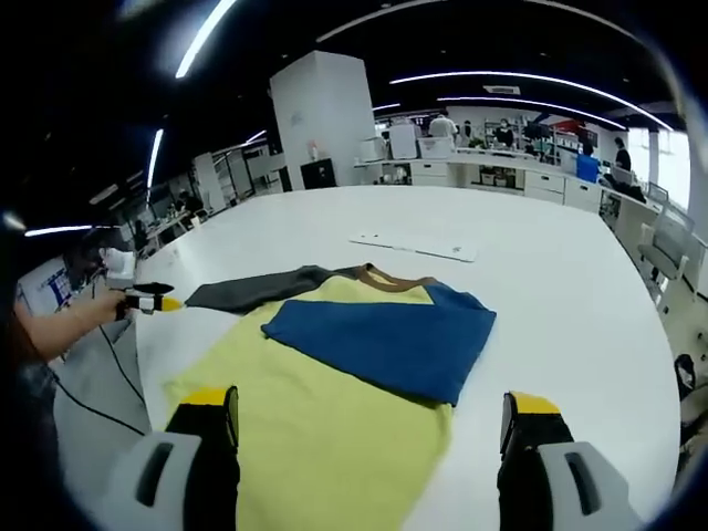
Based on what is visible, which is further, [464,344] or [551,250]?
[551,250]

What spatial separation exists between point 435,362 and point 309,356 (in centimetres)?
15.3

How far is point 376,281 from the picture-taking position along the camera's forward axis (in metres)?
0.389

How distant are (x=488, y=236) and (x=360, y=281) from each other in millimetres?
322

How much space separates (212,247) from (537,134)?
5928 mm

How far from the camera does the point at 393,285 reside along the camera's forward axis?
0.372m

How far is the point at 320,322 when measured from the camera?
0.323 m

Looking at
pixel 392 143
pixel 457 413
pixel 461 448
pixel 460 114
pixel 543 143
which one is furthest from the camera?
pixel 460 114

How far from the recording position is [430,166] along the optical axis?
6.808ft

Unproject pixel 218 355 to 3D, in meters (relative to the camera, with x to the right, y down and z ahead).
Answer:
(-0.226, 0.111, 0.297)

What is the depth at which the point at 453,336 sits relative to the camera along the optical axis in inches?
10.28

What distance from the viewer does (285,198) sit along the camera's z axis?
125.2 cm

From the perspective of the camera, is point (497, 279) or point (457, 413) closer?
point (457, 413)

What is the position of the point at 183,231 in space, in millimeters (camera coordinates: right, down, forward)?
(-3979, -1135, 3874)

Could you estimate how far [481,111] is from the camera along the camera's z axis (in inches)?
151.42

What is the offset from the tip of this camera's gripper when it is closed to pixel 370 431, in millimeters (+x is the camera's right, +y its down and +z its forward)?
(-7, 85, 62)

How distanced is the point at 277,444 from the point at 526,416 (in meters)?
0.223

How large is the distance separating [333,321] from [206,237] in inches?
41.82

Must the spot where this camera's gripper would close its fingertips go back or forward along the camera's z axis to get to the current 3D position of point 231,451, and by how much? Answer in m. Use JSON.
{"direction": "back", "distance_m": 0.069}

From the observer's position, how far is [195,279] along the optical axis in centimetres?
57.6

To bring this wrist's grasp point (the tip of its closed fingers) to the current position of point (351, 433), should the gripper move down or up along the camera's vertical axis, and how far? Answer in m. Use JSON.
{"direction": "down", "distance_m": 0.088}

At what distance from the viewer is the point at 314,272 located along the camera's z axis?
43.6cm

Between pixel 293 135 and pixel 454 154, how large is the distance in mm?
2214

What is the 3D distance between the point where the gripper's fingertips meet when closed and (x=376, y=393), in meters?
0.114

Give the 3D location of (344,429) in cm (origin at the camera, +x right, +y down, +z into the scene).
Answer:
(-2.0, 14.1, 19.4)

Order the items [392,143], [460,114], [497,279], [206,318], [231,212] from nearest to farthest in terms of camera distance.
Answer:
[497,279], [206,318], [231,212], [392,143], [460,114]

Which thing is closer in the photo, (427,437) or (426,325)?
(427,437)
